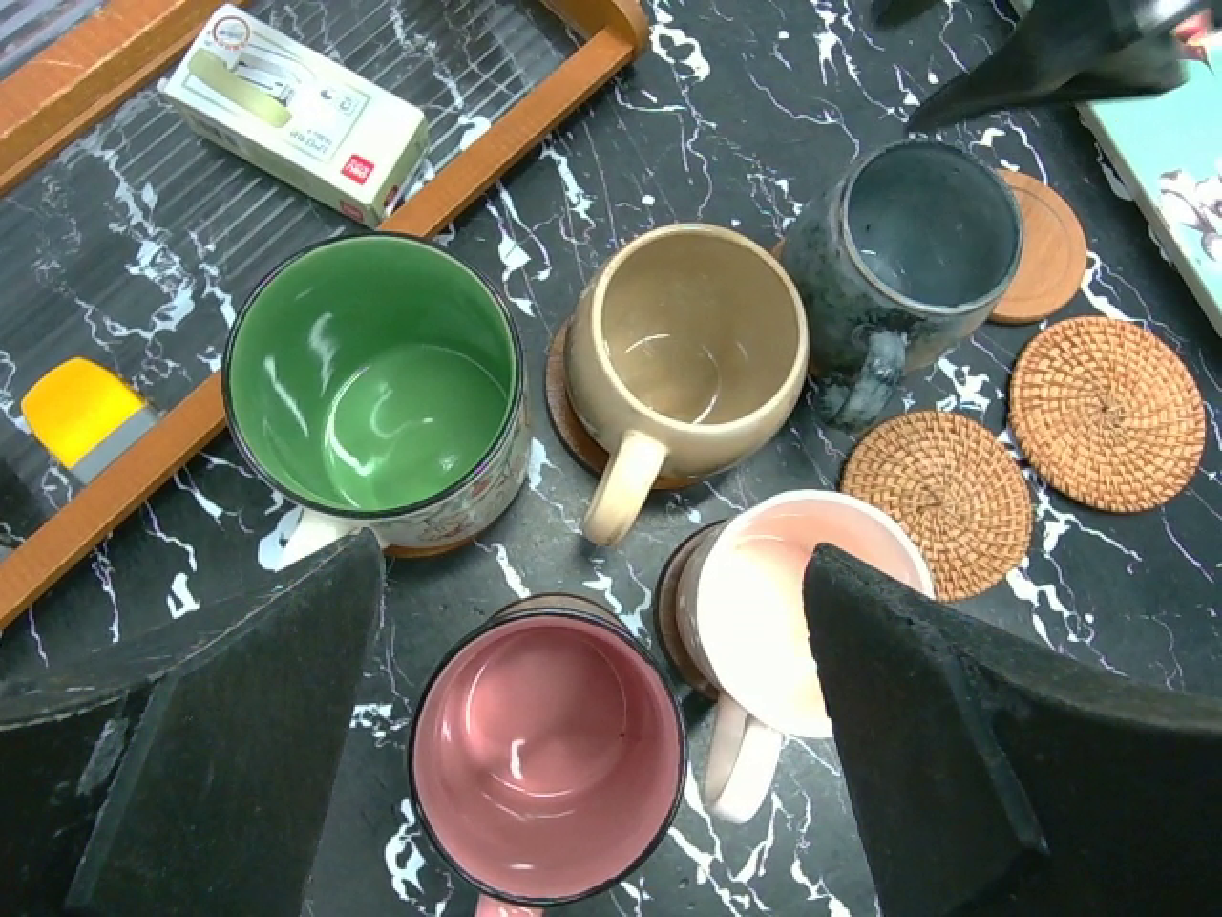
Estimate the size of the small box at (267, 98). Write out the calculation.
Real size ≈ 11.6 cm
Opposite edges: (188, 54), (411, 178)
Size in pixels = √((411 - 188)² + (178 - 54)²) = 255 px
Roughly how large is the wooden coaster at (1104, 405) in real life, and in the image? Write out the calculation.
Real size ≈ 10.4 cm
Opposite edges: (1108, 319), (1108, 509)
Size in pixels = 509 - 319 = 190 px
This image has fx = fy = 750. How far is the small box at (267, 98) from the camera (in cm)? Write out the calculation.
Distance from the camera = focal length × real size / size in pixels = 750 × 11.6 / 255 = 34.1 cm
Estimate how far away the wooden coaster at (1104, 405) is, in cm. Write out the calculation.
Distance from the camera = focal length × real size / size in pixels = 750 × 10.4 / 190 = 41.1 cm
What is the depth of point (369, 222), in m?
0.379
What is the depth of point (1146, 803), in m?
0.055
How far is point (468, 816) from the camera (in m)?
0.264
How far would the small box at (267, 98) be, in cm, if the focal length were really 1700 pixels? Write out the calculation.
Distance from the camera = focal length × real size / size in pixels = 1700 × 11.6 / 255 = 77.3 cm
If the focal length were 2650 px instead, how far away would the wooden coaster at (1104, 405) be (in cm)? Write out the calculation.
Distance from the camera = focal length × real size / size in pixels = 2650 × 10.4 / 190 = 145.1 cm
